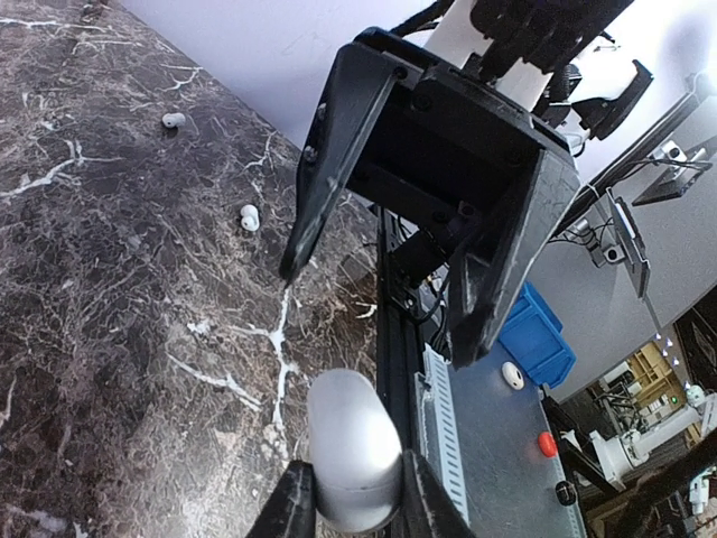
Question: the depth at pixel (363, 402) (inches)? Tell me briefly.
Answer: The depth of pixel (363, 402) is 4.0 in.

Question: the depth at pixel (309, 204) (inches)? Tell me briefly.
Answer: The depth of pixel (309, 204) is 3.9 in.

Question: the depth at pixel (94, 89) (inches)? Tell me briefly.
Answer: The depth of pixel (94, 89) is 12.0 in.

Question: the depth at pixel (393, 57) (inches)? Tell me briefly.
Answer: The depth of pixel (393, 57) is 4.9 in.

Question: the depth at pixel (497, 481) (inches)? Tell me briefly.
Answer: The depth of pixel (497, 481) is 15.3 in.

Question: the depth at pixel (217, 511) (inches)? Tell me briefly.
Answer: The depth of pixel (217, 511) is 6.7 in.

